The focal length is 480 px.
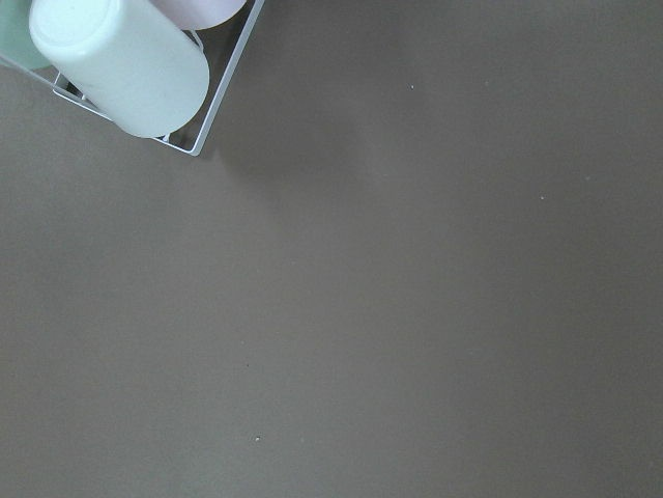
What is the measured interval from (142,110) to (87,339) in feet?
0.721

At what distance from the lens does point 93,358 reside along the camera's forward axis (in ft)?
1.349

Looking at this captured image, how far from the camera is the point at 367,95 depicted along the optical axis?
15.57 inches

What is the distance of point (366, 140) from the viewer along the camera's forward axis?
0.396 m

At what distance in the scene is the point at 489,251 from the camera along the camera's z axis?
1.284ft

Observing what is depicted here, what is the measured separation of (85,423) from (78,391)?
0.028 metres

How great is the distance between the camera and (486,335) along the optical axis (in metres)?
0.392

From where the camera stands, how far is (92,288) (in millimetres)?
411

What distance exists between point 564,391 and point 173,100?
365 mm

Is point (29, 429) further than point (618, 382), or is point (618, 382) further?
point (29, 429)

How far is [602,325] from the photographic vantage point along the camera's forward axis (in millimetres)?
387

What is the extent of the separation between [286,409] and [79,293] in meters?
0.202

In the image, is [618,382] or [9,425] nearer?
[618,382]

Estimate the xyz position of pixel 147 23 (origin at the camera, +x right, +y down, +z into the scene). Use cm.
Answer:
(-10.0, -12.4, 26.1)

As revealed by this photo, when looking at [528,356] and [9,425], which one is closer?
[528,356]

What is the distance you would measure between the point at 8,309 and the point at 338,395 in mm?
293

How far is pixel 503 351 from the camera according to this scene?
1.285 ft

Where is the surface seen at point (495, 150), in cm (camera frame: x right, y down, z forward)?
(13.2, -8.2, 39.0)

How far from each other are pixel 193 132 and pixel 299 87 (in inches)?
3.78

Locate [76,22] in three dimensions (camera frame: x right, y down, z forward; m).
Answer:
(-0.129, -0.116, 0.242)

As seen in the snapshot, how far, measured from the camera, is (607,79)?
1.262 ft
